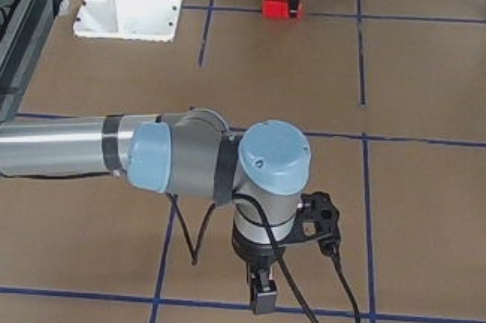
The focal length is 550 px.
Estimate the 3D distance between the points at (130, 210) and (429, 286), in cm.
60.7
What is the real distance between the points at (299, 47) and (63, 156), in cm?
81.4
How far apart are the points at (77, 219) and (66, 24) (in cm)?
58.4
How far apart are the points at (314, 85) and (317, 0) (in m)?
0.308
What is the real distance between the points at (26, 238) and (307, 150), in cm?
75.1
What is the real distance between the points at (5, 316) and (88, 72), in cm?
60.1
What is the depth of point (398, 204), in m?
1.142
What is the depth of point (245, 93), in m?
1.313
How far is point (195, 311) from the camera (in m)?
1.009
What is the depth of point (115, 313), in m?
1.009
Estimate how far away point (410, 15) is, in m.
1.471
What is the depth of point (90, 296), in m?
1.030
